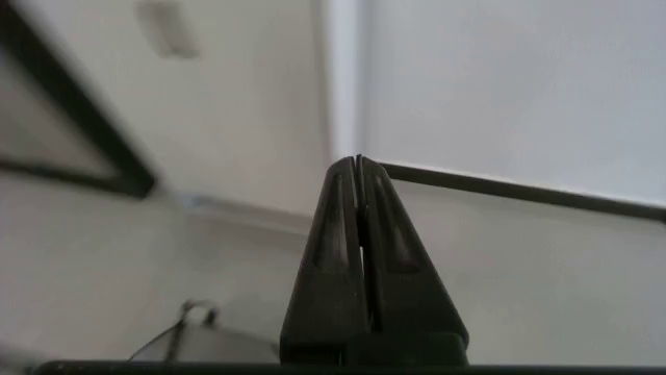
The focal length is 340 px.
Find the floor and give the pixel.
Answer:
[551,281]

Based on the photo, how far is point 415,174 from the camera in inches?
44.23
